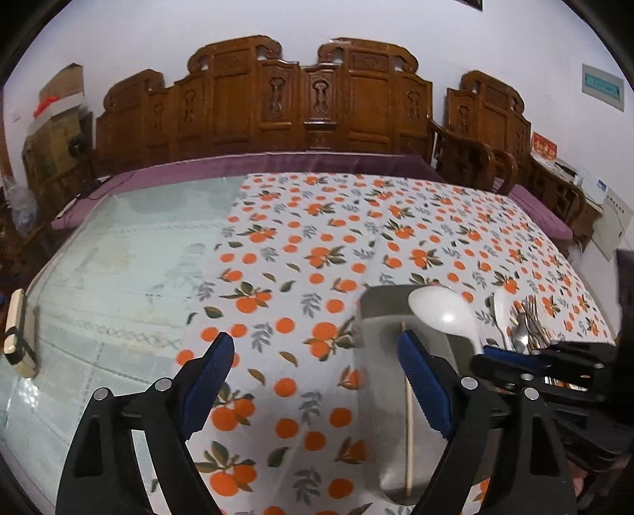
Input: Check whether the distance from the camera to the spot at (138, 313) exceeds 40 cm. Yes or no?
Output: No
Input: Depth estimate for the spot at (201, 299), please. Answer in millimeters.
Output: About 288 mm
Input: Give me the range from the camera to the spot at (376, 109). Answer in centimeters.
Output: About 101.0 cm
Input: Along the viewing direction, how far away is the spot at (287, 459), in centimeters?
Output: About 16.4 cm
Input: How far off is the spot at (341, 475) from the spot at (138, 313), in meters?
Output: About 0.320 m
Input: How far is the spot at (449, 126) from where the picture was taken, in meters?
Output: About 1.030 m
